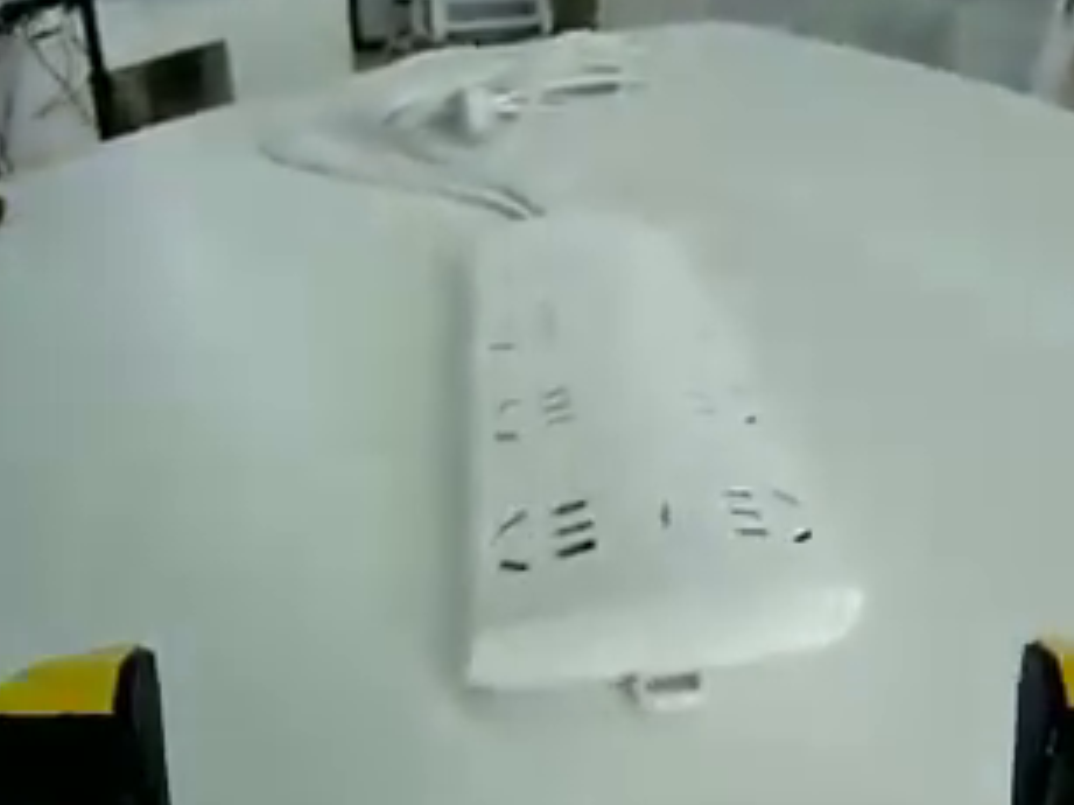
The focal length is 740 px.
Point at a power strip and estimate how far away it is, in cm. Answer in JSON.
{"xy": [652, 554], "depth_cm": 15.8}
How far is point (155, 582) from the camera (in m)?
0.176
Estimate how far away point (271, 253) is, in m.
0.345
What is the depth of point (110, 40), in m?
1.591
